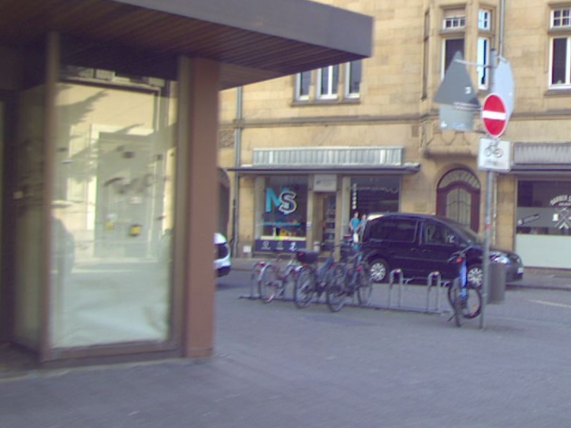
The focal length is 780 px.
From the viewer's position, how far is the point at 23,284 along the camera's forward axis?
7522mm

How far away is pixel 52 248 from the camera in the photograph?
6.93 m

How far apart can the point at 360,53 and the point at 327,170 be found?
1880 cm

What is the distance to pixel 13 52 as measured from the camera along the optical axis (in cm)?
764

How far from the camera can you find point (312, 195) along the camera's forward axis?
26308 millimetres

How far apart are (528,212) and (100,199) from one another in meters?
17.5

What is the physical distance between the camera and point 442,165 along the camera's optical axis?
23.8m

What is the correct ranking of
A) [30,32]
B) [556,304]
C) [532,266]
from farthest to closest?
1. [532,266]
2. [556,304]
3. [30,32]

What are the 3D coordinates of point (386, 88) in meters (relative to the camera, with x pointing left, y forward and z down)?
(-3.26, 24.90, -3.85)

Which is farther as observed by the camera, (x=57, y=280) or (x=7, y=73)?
(x=7, y=73)

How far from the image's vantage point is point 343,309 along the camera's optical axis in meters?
12.2

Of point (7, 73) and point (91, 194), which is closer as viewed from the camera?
point (91, 194)

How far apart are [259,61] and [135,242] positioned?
208cm

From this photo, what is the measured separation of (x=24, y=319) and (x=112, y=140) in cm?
178

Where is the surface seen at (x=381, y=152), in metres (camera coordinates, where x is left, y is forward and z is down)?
(-3.10, 24.86, -1.90)

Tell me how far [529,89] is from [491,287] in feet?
23.2

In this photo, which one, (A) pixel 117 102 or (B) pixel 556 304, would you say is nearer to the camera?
(A) pixel 117 102

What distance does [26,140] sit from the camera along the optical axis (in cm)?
752

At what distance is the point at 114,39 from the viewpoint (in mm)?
7154

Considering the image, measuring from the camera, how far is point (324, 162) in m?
24.8

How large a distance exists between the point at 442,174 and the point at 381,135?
7.80ft

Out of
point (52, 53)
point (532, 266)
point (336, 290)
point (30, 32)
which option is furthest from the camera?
point (532, 266)

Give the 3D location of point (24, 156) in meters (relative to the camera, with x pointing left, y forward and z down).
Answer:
(2.35, 7.56, -0.50)
